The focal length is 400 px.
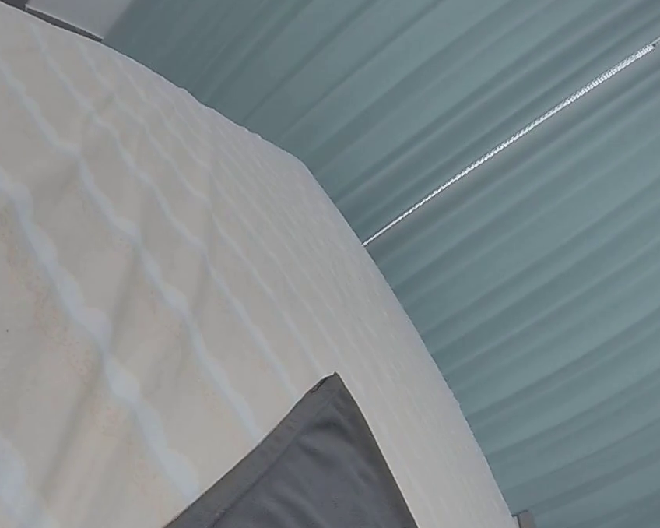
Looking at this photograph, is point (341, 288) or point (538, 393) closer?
point (341, 288)

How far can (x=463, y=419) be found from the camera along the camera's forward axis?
118.6 cm

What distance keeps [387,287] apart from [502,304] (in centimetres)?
57.6

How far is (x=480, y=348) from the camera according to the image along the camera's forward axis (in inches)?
62.20

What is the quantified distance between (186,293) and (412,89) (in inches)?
61.08

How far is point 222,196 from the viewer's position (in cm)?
45.6

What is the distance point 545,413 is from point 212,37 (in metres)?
2.06

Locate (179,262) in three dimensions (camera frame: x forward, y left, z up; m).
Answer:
(0.278, 0.105, 0.005)

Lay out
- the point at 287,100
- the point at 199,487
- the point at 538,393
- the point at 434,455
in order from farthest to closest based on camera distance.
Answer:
the point at 287,100, the point at 538,393, the point at 434,455, the point at 199,487

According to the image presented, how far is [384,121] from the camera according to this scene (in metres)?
1.62

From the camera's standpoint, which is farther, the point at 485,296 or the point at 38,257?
the point at 485,296

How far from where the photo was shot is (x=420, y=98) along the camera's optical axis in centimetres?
158.9

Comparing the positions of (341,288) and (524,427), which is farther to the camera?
(524,427)

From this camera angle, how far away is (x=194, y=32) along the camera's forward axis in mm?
1775

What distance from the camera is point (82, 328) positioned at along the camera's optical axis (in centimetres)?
16.1

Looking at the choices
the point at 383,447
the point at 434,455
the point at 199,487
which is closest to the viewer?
the point at 199,487

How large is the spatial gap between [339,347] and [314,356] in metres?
0.09

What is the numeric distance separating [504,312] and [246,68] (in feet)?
4.61

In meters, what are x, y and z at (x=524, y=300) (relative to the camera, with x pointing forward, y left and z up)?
(1.543, -0.731, -0.099)

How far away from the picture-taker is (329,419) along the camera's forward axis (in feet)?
1.04

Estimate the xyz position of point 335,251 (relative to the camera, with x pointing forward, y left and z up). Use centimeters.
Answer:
(83.5, -1.0, 2.4)

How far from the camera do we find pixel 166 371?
0.19 metres

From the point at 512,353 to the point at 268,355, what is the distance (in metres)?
1.48
